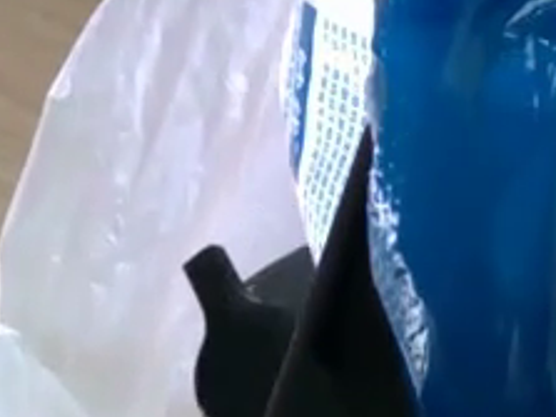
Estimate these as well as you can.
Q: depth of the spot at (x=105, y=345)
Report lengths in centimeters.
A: 26.5 centimeters
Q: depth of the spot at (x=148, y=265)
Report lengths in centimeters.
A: 26.0 centimeters
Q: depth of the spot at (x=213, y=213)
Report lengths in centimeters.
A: 25.5 centimeters
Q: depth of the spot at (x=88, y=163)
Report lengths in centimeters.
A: 25.7 centimeters
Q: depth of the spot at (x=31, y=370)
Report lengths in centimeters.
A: 26.7 centimeters
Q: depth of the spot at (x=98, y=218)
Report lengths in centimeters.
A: 25.9 centimeters
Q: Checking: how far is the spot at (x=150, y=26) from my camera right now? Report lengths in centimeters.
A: 24.0 centimeters
